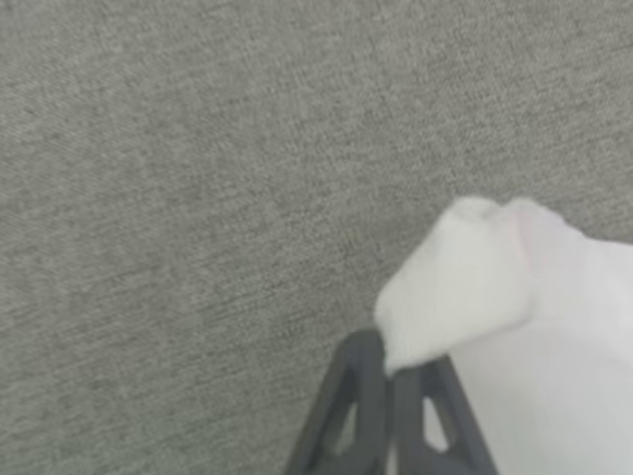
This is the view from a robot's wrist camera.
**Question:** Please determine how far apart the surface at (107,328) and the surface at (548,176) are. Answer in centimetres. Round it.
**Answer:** The 3D distance between the surface at (107,328) and the surface at (548,176) comes to 10cm.

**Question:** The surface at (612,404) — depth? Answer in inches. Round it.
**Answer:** The camera sees the surface at (612,404) at a depth of 6in.

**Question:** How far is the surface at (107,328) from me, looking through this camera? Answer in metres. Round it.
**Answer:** The distance from the camera to the surface at (107,328) is 0.16m.

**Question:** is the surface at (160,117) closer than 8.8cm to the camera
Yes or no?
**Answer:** No

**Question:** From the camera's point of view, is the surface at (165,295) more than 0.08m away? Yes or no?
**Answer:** Yes

